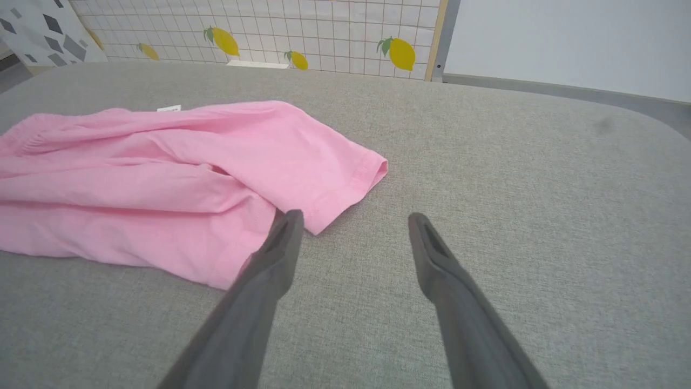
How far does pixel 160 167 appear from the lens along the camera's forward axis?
201 millimetres

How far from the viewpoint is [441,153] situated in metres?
0.27

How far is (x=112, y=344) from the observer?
0.17m

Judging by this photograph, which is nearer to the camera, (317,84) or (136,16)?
(317,84)

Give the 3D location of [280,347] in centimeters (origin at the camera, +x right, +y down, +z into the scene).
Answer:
(-4.1, 9.6, 16.4)

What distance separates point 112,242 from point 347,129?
22.6 cm

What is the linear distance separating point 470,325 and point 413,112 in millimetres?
288

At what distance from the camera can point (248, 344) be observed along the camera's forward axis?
63 mm

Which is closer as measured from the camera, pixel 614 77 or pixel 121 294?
pixel 121 294

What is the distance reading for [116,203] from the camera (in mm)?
188

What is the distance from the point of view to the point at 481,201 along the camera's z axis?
0.23m

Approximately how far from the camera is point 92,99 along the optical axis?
13.48 inches

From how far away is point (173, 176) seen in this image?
19.2cm

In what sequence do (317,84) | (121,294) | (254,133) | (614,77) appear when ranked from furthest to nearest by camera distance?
(614,77) > (317,84) > (254,133) > (121,294)

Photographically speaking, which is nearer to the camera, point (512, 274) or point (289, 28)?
point (512, 274)

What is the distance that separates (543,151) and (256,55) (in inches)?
36.09

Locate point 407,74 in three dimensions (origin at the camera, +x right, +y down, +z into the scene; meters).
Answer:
(0.195, -0.379, 0.845)

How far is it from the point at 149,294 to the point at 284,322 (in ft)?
0.33

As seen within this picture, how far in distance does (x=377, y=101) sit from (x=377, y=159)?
0.437ft

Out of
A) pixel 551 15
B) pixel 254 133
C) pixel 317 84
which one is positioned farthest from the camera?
pixel 551 15

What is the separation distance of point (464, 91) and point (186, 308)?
0.39 metres

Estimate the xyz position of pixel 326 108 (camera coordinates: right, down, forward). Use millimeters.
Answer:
(-24, -101, 319)

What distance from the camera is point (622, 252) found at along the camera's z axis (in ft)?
0.65
